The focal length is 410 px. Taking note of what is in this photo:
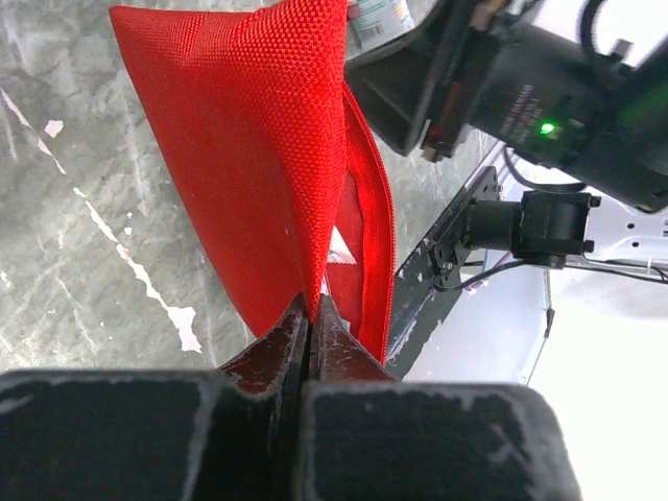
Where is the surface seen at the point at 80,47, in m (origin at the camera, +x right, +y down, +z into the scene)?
(-0.123, -0.101, 0.198)

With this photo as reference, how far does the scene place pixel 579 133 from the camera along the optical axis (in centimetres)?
19.4

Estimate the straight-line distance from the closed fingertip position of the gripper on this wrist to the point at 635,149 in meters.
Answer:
0.14

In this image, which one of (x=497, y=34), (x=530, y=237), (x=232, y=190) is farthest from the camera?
(x=530, y=237)

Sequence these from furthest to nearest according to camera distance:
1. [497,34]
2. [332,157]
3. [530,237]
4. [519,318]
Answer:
[519,318] > [530,237] > [497,34] > [332,157]

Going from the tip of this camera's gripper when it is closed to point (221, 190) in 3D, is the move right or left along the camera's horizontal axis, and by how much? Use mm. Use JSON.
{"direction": "left", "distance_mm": 43}

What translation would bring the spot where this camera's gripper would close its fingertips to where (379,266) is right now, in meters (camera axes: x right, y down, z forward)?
(0.020, -0.013, 0.035)

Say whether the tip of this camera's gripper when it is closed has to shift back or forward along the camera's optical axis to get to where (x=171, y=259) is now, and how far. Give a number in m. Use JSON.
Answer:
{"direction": "forward", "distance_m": 0.096}

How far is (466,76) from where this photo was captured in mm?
200

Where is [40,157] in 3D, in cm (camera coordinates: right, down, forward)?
(-13.8, -4.5, 19.0)

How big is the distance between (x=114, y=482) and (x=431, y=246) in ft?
1.52

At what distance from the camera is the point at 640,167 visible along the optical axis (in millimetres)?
189

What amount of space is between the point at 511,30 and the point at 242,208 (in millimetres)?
146

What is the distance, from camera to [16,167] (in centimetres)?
18.4

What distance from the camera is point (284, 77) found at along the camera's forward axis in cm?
9.3

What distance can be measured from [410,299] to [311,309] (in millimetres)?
354

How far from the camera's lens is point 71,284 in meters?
0.21

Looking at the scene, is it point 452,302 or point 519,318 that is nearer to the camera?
point 452,302

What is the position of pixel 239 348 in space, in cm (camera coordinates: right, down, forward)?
(-6.6, 6.7, 29.0)

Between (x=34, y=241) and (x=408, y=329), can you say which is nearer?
(x=34, y=241)

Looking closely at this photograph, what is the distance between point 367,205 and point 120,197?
0.14 meters

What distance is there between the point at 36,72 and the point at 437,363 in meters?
0.49

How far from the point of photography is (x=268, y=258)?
156mm

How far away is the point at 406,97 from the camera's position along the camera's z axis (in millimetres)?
237

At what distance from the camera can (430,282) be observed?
19.17 inches

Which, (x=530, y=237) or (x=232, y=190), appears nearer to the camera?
(x=232, y=190)

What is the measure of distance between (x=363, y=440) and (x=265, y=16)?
94 millimetres
